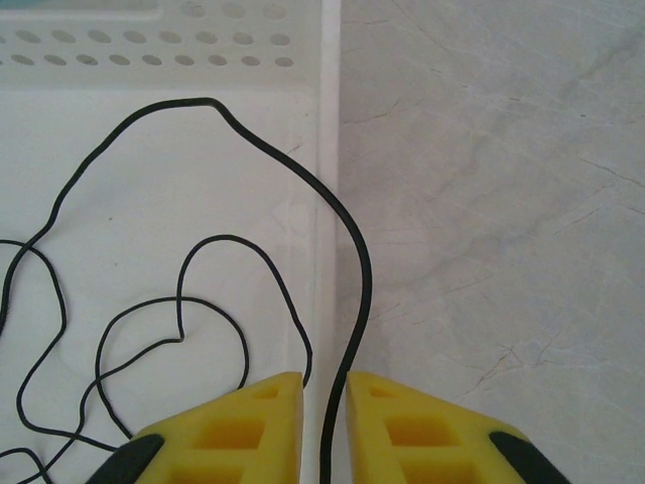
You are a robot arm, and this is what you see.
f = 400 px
In order to align with the white basket located at (121, 45), should the arm translate left or right? Tell me briefly.
Confirmed: left.
Determine the axial distance between the fingertips and the white basket located at (121, 45). Tell me briefly.
Estimated 10.9 centimetres.
Gripper frame: the white basket located at (121, 45)'s up/down offset from the tool axis? Tell me briefly.
Approximately 7.4 centimetres up.
